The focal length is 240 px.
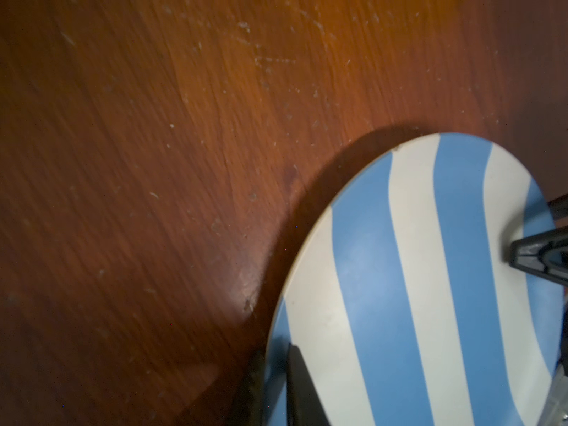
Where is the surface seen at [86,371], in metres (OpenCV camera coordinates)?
(-0.062, 0.047, 0.072)

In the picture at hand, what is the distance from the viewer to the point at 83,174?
0.07m

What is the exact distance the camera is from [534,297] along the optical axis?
0.17 m

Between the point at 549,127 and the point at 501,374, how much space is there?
0.18 m

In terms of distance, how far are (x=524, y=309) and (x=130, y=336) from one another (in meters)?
0.24

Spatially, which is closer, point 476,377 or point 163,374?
point 163,374

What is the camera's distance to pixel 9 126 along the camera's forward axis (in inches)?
2.53

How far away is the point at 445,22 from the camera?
14.3cm

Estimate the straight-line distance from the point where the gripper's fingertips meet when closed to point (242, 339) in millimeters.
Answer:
15

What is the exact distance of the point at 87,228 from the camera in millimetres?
72

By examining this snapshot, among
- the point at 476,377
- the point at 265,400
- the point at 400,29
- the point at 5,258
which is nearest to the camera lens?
the point at 5,258

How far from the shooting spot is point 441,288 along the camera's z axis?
139 millimetres

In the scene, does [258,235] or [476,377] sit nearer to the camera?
[258,235]

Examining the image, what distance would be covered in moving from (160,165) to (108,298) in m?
0.04

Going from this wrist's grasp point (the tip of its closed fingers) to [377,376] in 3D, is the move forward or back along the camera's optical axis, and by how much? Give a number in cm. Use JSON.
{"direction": "forward", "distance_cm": 2.8}

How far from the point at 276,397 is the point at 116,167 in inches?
3.73

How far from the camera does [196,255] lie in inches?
3.36

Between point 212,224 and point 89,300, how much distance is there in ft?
0.14

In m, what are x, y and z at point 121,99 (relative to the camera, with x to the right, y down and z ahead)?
(-0.052, -0.033, 0.075)

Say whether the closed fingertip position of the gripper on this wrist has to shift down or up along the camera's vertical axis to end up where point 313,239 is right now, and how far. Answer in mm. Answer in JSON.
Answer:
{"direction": "up", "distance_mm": 44}

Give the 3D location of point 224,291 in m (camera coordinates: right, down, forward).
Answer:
(-0.023, 0.028, 0.090)

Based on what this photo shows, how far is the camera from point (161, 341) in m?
0.08

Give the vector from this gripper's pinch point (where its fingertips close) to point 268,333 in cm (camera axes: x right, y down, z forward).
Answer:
(-0.3, -0.7, 0.5)

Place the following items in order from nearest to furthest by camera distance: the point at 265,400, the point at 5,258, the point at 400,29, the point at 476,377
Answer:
the point at 5,258, the point at 265,400, the point at 400,29, the point at 476,377

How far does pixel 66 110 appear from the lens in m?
0.07

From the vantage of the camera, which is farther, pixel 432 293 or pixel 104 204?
pixel 432 293

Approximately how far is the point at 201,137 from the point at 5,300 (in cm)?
7.1
